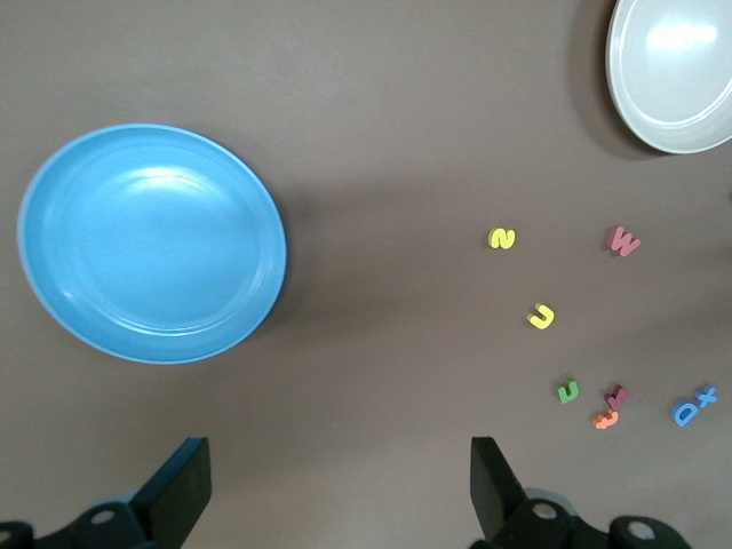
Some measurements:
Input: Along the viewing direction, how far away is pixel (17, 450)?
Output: The estimated depth of pixel (17, 450) from the camera is 15.7 inches.
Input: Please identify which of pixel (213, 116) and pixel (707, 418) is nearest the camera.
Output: Of pixel (213, 116) and pixel (707, 418), the camera is closer to pixel (213, 116).
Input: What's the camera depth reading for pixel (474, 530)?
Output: Pixel (474, 530) sits 21.6 inches from the camera.
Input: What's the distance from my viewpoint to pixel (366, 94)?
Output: In this image, the depth of pixel (366, 94) is roughly 14.7 inches.
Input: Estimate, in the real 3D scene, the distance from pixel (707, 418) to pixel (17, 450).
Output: A string stretched from pixel (707, 418) to pixel (17, 450) would measure 31.0 inches.
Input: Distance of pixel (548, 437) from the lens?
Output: Seen from the camera, pixel (548, 437) lies at a depth of 20.9 inches.
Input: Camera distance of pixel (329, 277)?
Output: The z-distance from the camera to pixel (329, 277) is 16.2 inches.
